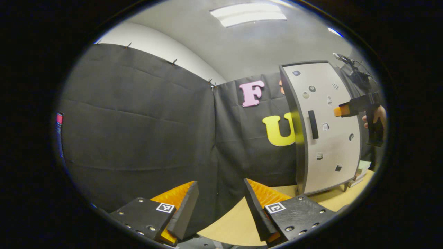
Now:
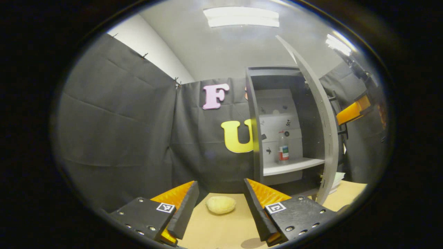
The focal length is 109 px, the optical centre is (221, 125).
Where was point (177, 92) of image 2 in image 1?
[214, 93]
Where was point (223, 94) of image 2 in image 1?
[259, 91]
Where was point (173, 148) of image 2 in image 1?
[218, 146]
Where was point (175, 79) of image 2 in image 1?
[209, 80]
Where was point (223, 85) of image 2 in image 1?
[257, 82]
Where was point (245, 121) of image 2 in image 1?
[285, 115]
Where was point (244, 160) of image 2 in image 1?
[287, 152]
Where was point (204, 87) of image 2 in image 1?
[240, 86]
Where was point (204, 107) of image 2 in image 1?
[243, 105]
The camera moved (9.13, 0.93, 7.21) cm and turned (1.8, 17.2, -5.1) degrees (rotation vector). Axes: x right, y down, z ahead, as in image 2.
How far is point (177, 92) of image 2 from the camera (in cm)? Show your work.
Same point in image 1: (214, 93)
Lens distortion: too large to triangulate
Depth by eye ≈ 123.3 cm
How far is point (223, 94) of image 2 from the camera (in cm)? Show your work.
Same point in image 1: (259, 91)
Lens distortion: too large to triangulate
Depth by eye ≈ 113.0 cm
